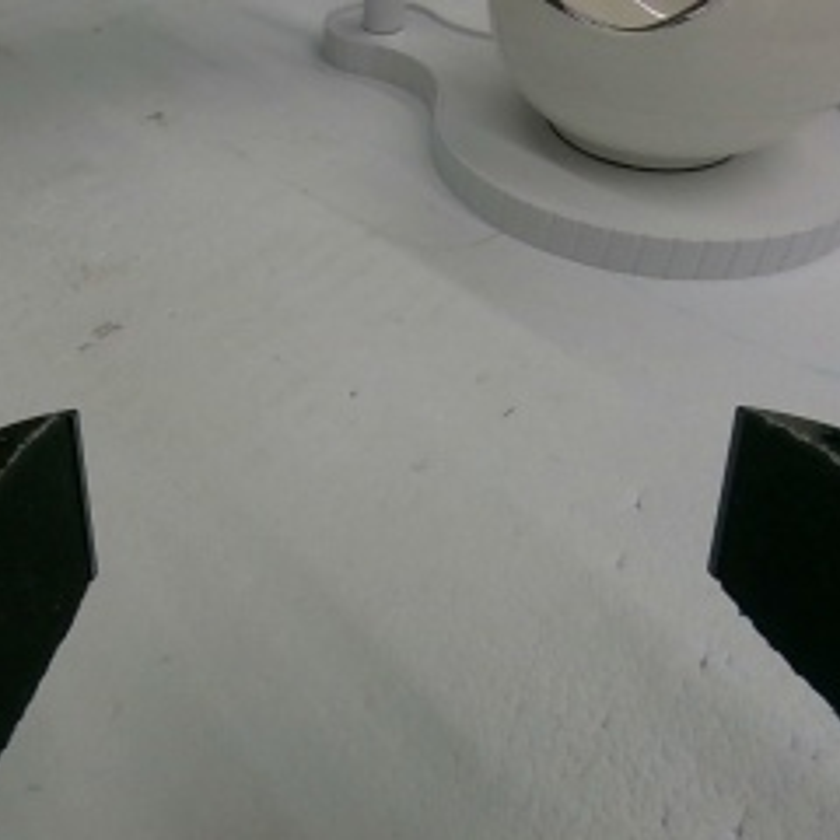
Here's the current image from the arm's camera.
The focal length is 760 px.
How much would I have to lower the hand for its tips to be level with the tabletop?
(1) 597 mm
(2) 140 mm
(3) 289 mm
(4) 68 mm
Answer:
(4)
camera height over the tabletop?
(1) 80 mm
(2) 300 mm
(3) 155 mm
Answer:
(3)
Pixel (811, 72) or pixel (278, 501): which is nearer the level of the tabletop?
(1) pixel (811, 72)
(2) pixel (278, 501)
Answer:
(2)
